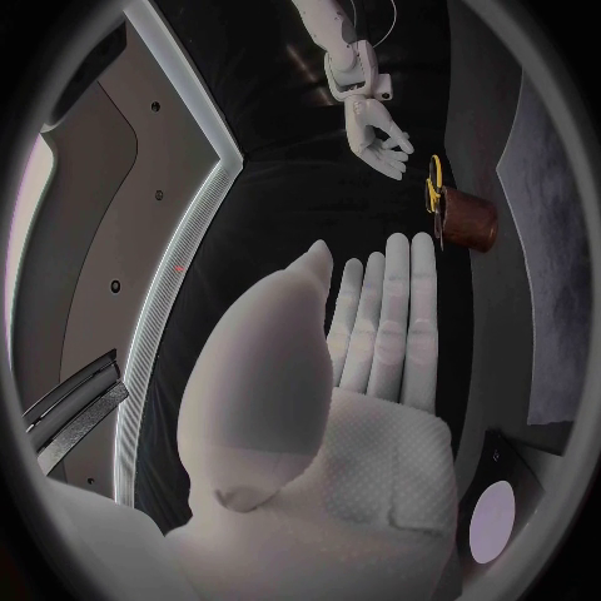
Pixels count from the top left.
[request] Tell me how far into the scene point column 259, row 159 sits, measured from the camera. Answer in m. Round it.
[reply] 1.37
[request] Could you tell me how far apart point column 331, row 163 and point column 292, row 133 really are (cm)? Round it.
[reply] 49
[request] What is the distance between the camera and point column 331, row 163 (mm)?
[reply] 1001
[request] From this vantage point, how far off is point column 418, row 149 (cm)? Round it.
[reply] 75
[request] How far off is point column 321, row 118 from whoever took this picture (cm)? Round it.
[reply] 99
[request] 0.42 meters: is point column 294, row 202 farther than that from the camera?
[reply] yes
